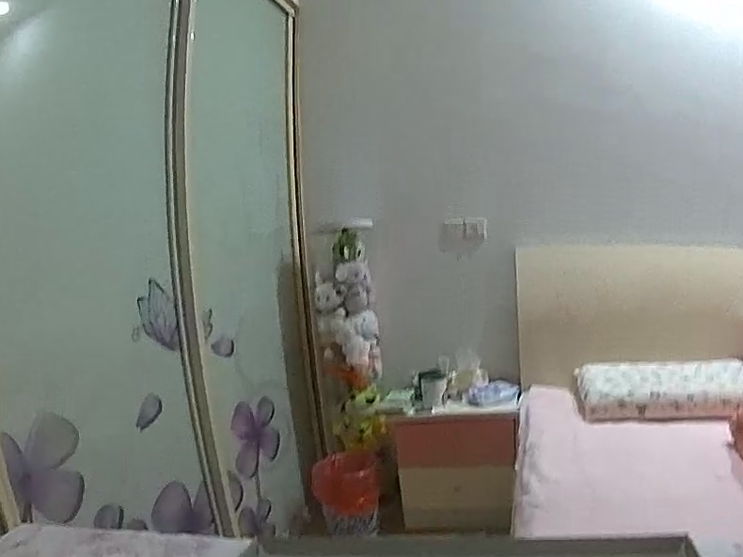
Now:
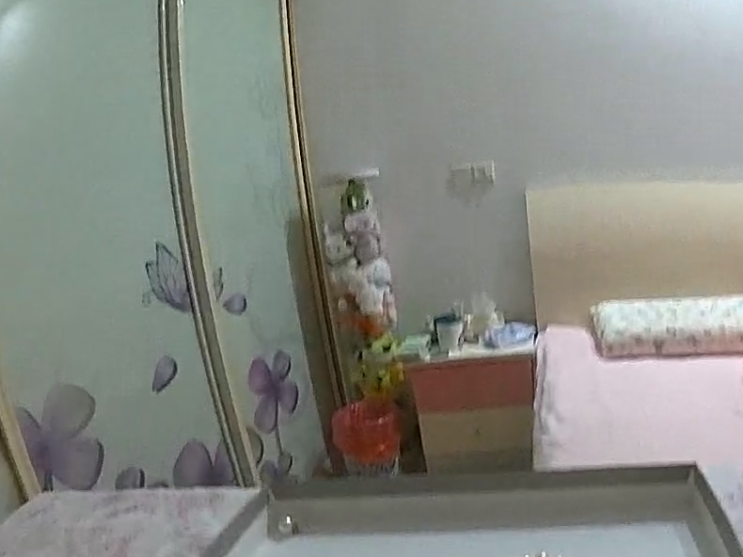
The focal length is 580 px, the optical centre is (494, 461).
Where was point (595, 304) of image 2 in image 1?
[580, 365]
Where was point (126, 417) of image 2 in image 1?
[109, 452]
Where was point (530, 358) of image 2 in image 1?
[513, 418]
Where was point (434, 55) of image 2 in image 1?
[434, 108]
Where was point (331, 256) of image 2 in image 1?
[320, 305]
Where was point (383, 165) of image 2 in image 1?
[376, 216]
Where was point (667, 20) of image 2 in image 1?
[664, 83]
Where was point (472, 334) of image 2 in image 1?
[456, 391]
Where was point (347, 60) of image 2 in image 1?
[348, 108]
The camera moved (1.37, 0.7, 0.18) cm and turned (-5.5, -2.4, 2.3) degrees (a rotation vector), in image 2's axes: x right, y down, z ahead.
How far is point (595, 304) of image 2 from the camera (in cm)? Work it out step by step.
In image 1: (580, 365)
Lens distortion: small
With the camera's turn undone = (580, 365) rotated by (5.5, 2.4, -2.3) degrees = (602, 302)
Shift in x = 602 - 595 = 7 px, too small to triangulate
Depth by eye ≈ 215.5 cm
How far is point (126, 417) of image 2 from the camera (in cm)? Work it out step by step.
In image 1: (109, 452)
Lens distortion: too large to triangulate
Depth by eye ≈ 118.8 cm
